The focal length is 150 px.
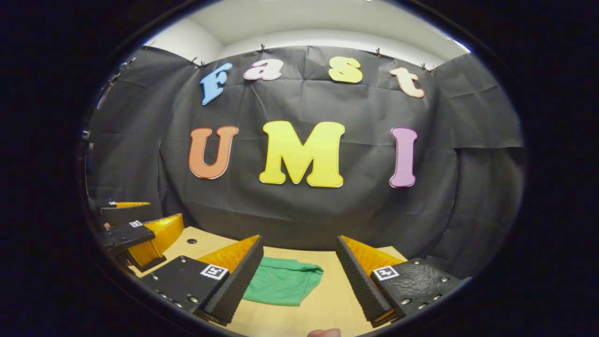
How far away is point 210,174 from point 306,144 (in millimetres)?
483

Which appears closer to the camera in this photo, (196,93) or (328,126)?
(328,126)

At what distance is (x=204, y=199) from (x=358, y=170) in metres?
0.735

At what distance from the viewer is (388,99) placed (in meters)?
0.592

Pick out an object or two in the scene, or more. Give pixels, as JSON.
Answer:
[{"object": "shirt", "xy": [281, 287]}]

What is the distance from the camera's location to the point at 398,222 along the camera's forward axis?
55.9 centimetres

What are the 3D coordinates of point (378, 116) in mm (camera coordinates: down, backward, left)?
(-304, -592, -373)

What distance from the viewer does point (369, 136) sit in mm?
586

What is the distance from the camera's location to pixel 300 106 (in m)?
0.626

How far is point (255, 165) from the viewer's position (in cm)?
62.6

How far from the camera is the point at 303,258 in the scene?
0.538 meters

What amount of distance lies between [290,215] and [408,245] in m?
0.668

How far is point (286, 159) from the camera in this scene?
612mm

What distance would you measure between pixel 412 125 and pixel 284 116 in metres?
0.641

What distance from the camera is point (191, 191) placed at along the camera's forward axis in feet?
2.077

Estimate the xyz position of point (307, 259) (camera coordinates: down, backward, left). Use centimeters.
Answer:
(41.1, -53.4, -3.0)

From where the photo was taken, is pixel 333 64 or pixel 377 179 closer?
pixel 377 179
